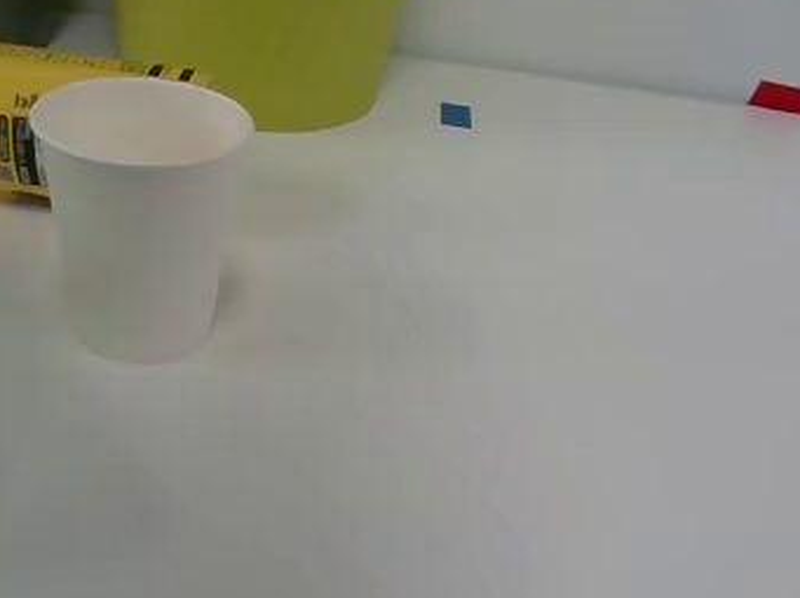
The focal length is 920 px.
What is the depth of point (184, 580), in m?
0.257
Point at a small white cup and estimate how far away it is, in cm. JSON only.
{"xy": [141, 198], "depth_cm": 28.2}
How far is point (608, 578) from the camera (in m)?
0.278
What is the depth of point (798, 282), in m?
0.449
